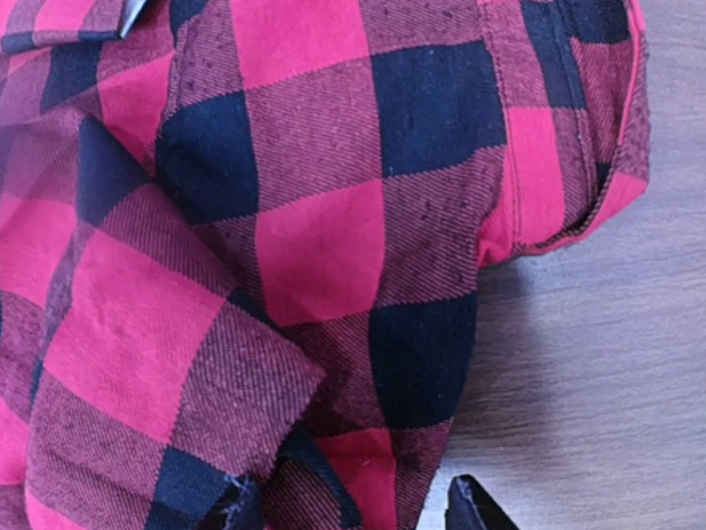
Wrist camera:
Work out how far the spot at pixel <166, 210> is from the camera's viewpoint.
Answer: 0.111m
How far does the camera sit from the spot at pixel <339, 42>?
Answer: 0.127m
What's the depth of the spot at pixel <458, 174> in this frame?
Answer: 0.120m
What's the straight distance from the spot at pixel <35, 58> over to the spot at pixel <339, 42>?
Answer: 0.165m
